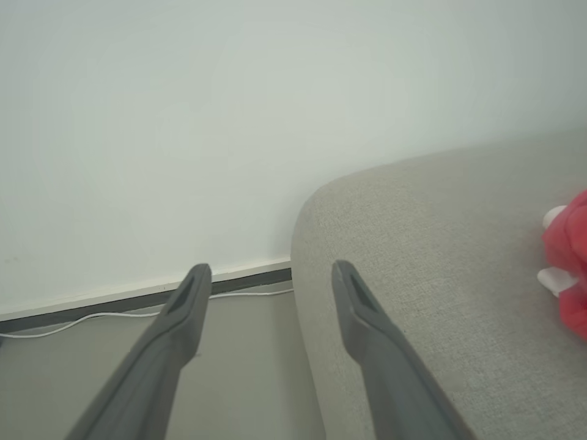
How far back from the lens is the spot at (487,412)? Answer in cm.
17.7 cm
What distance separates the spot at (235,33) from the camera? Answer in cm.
44.1 cm
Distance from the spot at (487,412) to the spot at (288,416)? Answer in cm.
41.9 cm
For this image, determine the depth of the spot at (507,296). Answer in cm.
22.8 cm
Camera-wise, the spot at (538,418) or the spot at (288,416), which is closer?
The spot at (538,418)
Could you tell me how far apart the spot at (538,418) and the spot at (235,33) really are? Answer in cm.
51.5 cm
